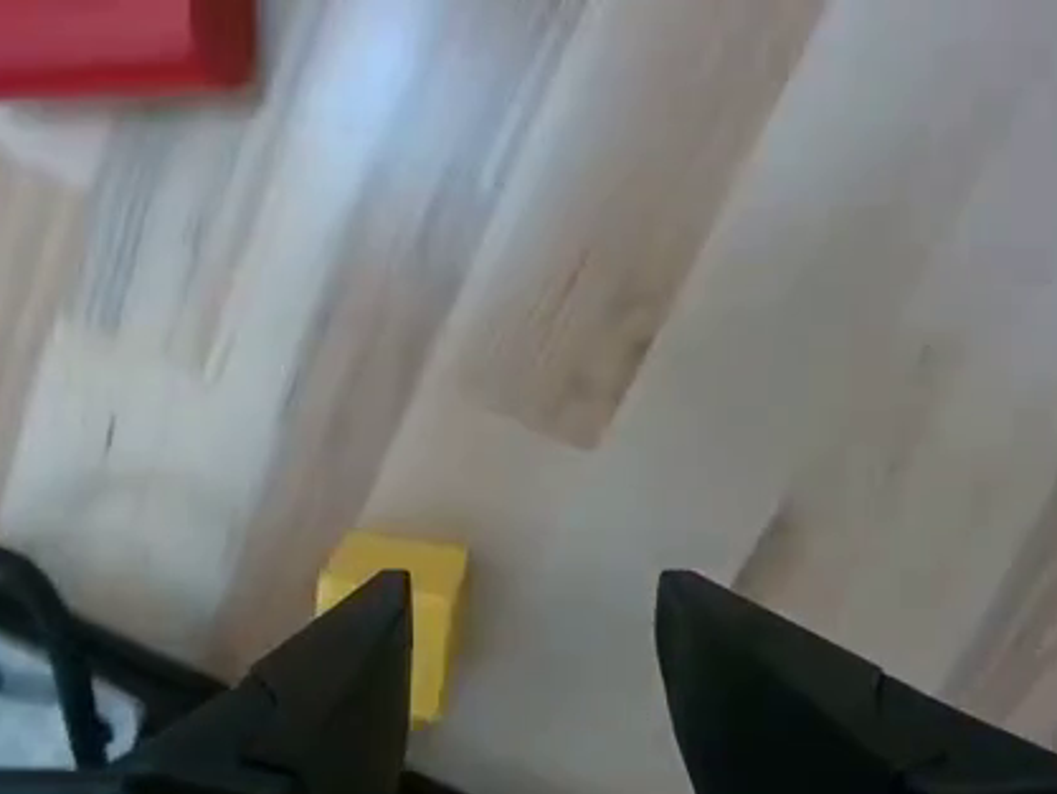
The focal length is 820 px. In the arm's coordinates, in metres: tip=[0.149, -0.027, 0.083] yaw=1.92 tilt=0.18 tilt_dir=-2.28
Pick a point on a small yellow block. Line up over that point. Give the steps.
Small yellow block: pixel (434, 610)
Spot straight below the gripper: (529, 468)
Gap right in the image ≈ -0.020 m
Gap up in the image ≈ -0.026 m
Image right, in the arm's axes = (cos(yaw), sin(yaw)) = (cos(1.92), sin(1.92)) = (-0.342, 0.940)
Image up, in the arm's axes = (-sin(yaw), cos(yaw)) = (-0.940, -0.342)
Move = gap right × image right + gap up × image up = -0.020 × (-0.342, 0.940) + (-0.026) × (-0.940, -0.342) = (0.031, -0.010) m
Goal = tip + move = (0.149, -0.027) + (0.031, -0.010) = (0.180, -0.037) m
Distance to move = √(0.031² + (-0.010)²) = 0.033 m
Already lined up (within 0.02 m)? 0.033 ≥ 0.02, so no
